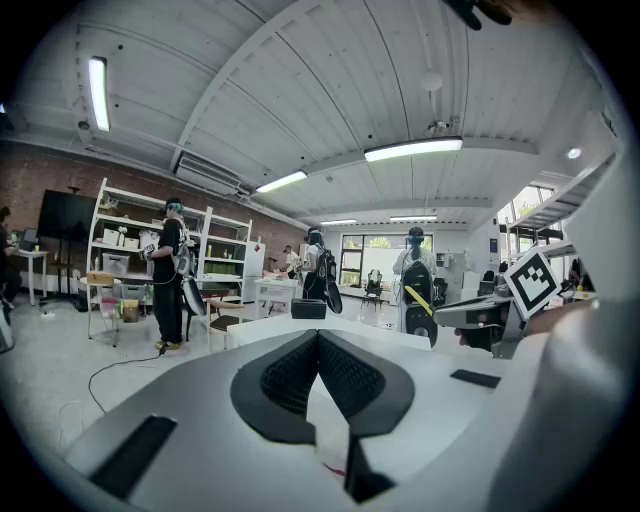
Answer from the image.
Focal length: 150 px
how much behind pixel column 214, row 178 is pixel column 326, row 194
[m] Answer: 1.17
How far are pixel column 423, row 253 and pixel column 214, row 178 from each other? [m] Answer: 3.67
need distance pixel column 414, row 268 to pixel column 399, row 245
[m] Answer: 3.84
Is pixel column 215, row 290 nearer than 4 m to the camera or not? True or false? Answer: true
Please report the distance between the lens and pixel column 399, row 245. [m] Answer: 4.69
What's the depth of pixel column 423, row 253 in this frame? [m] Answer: 1.43
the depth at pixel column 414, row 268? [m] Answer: 1.33
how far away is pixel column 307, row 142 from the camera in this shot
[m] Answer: 1.93
